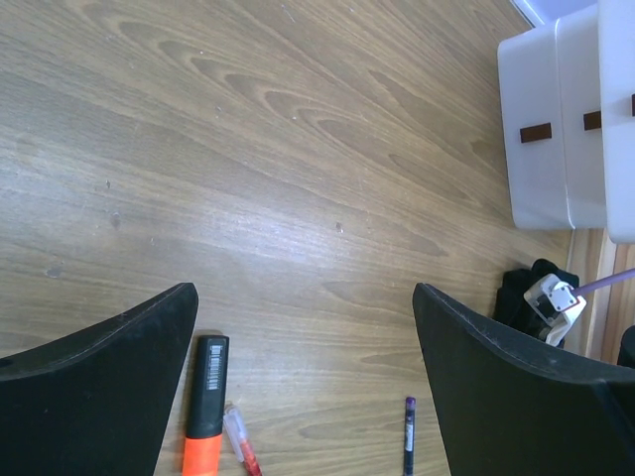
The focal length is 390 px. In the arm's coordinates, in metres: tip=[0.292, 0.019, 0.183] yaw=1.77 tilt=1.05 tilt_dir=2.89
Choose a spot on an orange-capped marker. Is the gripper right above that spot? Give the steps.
Orange-capped marker: at (203, 430)
Spot straight below the gripper: (173, 272)
Offset right in the picture ≈ 0.018 m
Offset up in the picture ≈ -0.117 m
Picture right, in the arm's axes = (cos(yaw), sin(yaw)) = (cos(1.77), sin(1.77)) = (-0.198, 0.980)
Picture up, in the arm's axes = (-sin(yaw), cos(yaw)) = (-0.980, -0.198)
Move = offset right × picture right + offset up × picture up = 0.018 × (-0.198, 0.980) + (-0.117) × (-0.980, -0.198) = (0.111, 0.041) m
Goal = tip + move = (0.292, 0.019) + (0.111, 0.041) = (0.403, 0.060) m
Length of the move = √(0.111² + 0.041²) = 0.118 m
Lined up (within 0.02 m)? 0.118 ≥ 0.02, so no
